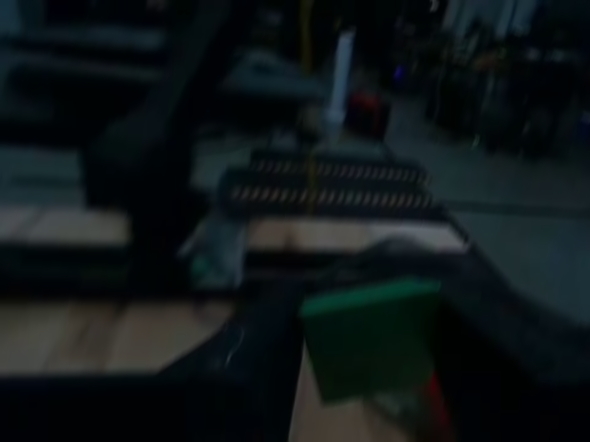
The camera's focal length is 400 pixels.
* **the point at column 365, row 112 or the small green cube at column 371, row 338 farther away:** The point at column 365, row 112.
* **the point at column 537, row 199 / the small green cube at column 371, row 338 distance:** 3.57 m.
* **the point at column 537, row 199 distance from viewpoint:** 3.08 m.
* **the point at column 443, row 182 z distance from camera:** 3.19 m.
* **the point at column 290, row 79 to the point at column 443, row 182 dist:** 2.69 m.
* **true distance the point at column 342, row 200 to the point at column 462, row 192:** 1.07 m.
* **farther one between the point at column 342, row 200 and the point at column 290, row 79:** The point at column 342, row 200.
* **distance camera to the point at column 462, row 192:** 3.05 m.
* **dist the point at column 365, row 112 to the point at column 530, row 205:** 1.85 m.
